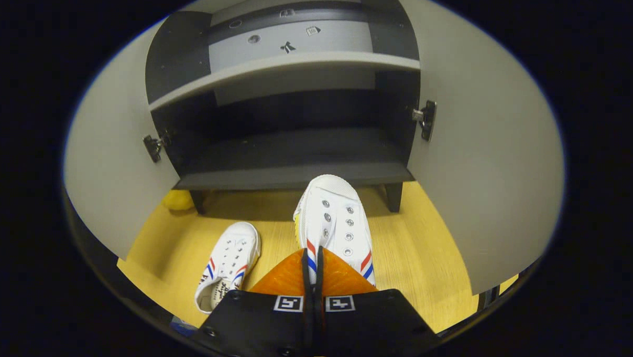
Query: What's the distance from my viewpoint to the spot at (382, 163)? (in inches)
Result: 10.8
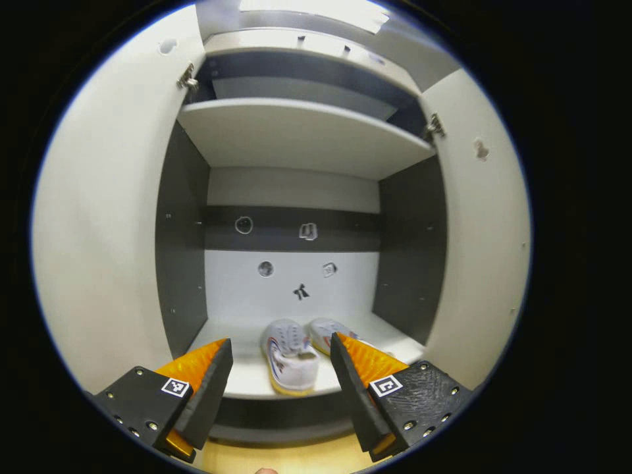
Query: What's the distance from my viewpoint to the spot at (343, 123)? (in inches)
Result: 11.4
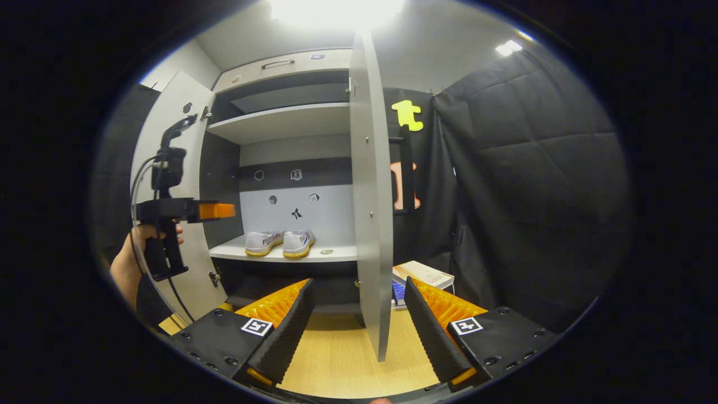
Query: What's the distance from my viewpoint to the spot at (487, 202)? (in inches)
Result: 28.1
